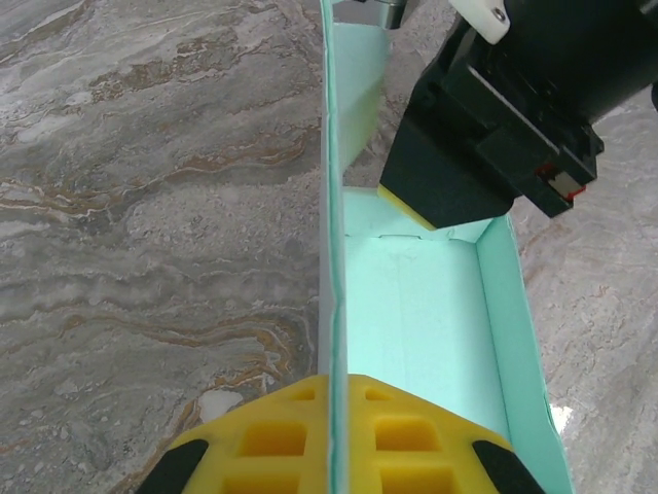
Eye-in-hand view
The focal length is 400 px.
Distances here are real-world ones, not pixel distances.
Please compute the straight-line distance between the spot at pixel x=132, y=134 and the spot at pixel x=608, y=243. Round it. about 33 centimeters
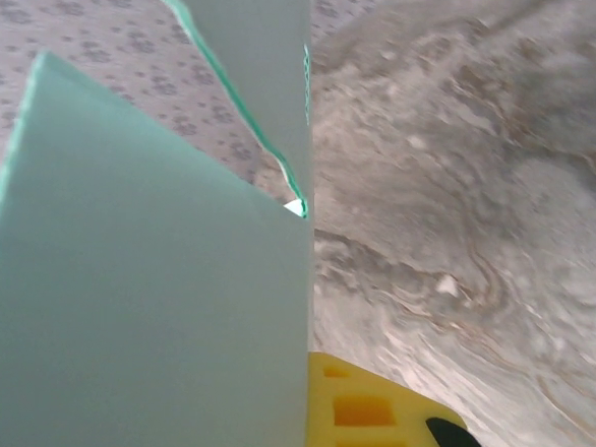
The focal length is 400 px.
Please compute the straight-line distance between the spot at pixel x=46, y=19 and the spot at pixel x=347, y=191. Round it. about 61 centimeters
